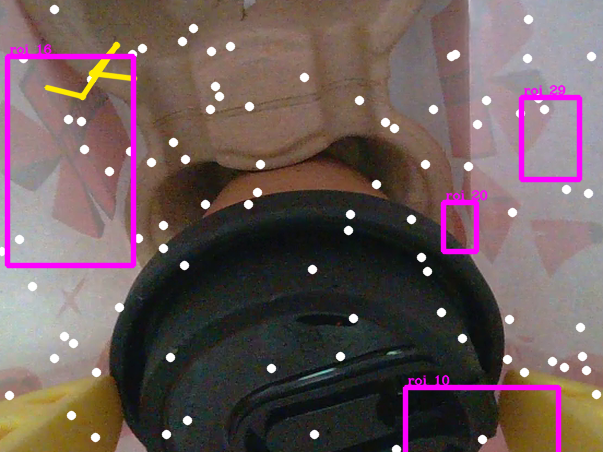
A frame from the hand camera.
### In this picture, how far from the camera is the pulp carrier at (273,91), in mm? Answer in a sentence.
It's about 107 millimeters away.

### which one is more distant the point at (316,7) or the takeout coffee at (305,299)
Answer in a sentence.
The point at (316,7) is further away.

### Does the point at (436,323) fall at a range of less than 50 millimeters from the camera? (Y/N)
N

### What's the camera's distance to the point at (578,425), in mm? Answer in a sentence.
Its depth is about 68 millimeters.

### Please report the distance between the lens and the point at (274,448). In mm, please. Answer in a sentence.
It's 83 millimeters away.

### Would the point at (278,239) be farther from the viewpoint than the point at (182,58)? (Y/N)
N

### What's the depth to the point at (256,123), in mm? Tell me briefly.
Around 109 millimeters.

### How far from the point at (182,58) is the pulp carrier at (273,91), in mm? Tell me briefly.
Close to 24 millimeters.

